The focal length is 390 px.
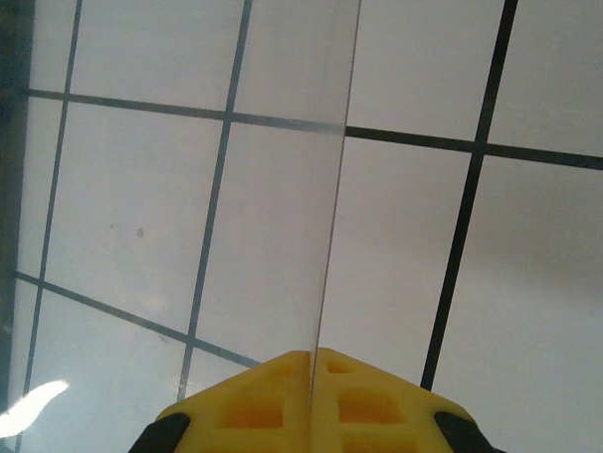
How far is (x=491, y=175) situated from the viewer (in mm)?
131

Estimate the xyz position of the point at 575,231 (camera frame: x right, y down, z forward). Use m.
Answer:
(0.086, 0.002, 0.123)

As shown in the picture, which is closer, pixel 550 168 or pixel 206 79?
pixel 550 168

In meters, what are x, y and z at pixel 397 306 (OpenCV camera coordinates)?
(0.035, 0.029, 0.143)

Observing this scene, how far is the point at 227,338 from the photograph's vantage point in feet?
0.542

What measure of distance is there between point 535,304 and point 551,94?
0.068 m

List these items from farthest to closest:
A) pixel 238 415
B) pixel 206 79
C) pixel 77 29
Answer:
pixel 77 29 → pixel 206 79 → pixel 238 415

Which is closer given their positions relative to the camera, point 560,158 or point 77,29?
point 560,158

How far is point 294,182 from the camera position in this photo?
15.1 cm

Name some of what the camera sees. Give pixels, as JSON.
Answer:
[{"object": "clear sheet", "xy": [281, 182]}]

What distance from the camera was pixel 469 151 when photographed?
133 millimetres

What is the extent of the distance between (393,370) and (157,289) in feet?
0.354

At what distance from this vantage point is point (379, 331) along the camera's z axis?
0.475ft

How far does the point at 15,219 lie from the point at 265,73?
0.159m

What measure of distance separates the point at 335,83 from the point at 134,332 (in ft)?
0.466

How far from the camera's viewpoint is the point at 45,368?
0.202 metres

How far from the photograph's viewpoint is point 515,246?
129 mm

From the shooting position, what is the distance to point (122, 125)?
181mm
